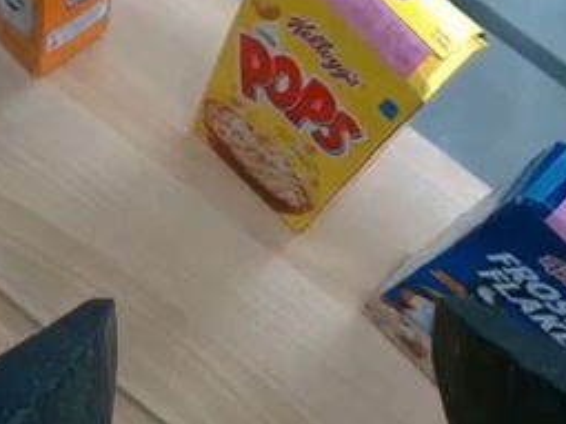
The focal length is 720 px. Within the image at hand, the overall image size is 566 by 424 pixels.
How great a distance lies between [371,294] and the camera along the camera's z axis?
1.098 feet

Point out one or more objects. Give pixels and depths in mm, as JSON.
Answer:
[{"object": "shelf", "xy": [47, 225], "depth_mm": 297}]

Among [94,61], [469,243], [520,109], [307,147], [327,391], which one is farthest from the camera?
[520,109]

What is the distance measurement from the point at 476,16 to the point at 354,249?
1.732 metres

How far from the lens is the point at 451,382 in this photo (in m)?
0.101

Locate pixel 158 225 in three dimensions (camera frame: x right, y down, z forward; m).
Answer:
(-0.055, 0.006, 0.314)

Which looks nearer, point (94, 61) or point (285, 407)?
point (285, 407)

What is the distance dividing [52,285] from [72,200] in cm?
3.9

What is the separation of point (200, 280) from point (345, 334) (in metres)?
0.068

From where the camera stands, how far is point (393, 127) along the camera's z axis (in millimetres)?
247

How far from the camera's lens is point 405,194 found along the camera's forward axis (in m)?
0.363

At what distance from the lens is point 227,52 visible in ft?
0.929

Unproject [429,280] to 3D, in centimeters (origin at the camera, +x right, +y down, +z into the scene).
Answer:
(5.5, 2.6, 28.3)

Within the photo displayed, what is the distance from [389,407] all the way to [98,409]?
0.241 metres

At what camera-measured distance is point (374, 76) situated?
0.240 meters

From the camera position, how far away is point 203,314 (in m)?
0.305

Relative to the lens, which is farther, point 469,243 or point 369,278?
point 369,278

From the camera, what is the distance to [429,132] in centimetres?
170.7
